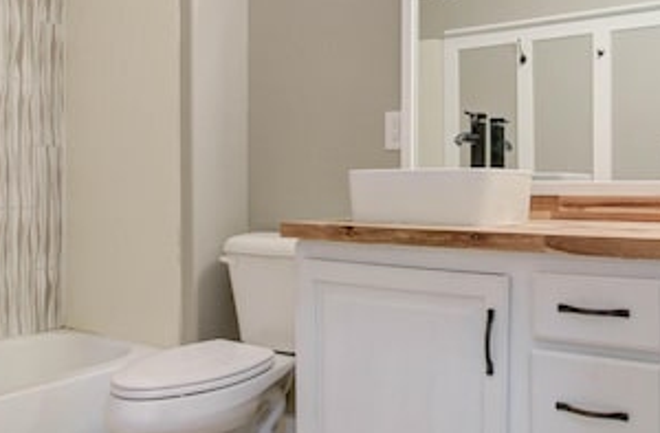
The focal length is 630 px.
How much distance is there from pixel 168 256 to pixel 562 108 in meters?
1.47

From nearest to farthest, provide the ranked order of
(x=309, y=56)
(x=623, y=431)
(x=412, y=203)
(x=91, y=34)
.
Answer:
(x=623, y=431) < (x=412, y=203) < (x=309, y=56) < (x=91, y=34)

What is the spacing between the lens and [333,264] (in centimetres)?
148

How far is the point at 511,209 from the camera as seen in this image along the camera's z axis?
1395mm

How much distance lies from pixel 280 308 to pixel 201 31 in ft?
3.30

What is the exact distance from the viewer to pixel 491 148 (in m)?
1.72

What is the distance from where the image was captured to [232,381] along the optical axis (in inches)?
67.2

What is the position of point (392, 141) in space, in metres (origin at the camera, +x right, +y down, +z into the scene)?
(0.21, -0.24, 1.98)

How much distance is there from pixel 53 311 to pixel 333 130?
1.44 m

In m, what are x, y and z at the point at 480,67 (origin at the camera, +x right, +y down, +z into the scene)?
(0.45, -0.44, 1.79)

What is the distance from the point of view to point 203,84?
225 centimetres

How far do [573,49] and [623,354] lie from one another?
2.87 ft

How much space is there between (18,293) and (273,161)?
115 centimetres

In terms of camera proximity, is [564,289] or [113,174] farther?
[113,174]

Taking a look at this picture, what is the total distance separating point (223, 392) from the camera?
168 cm

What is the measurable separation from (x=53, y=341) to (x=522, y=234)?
205 centimetres

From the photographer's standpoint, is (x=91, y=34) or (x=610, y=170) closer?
(x=610, y=170)

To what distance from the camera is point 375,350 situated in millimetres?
1400

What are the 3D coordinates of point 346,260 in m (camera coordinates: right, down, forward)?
(0.05, 0.10, 1.46)

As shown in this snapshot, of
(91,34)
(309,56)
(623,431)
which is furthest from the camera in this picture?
(91,34)

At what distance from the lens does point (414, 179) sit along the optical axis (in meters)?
1.42

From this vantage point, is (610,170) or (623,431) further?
(610,170)

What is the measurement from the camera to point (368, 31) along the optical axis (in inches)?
80.2
